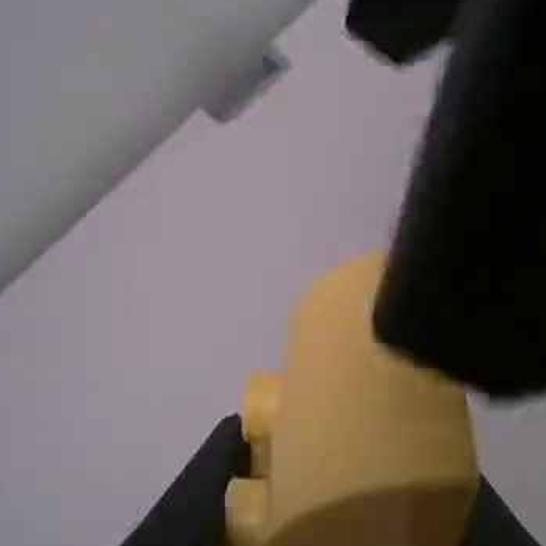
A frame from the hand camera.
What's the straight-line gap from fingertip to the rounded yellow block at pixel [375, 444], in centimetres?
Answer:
approx. 4.3 cm
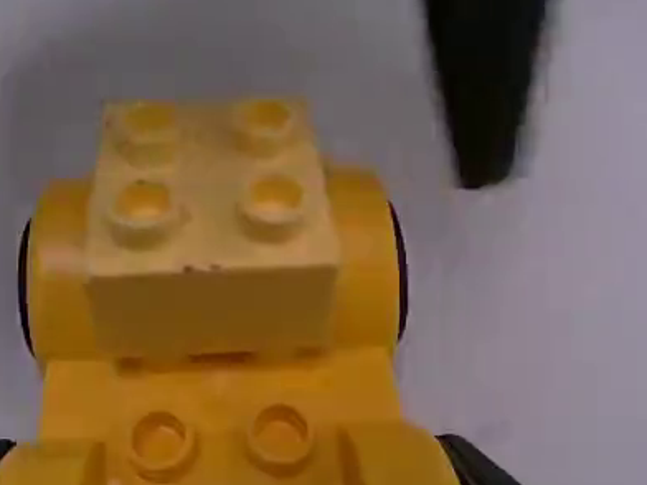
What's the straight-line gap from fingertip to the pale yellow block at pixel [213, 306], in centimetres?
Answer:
approx. 2.7 cm
